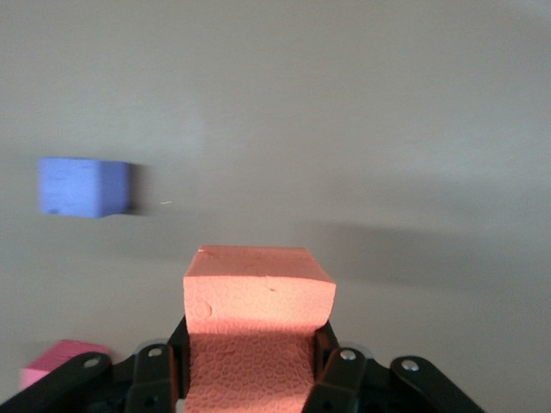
Input: Of the spot at <501, 186> and the spot at <43, 331>, which sits deeper in the scene?
Output: the spot at <43, 331>
Input: Tell me if the spot at <287, 89> is nearer to the camera than 0.3 m.
Output: no
Input: Distance of the spot at <30, 248> from the lens?
Output: 0.411 m
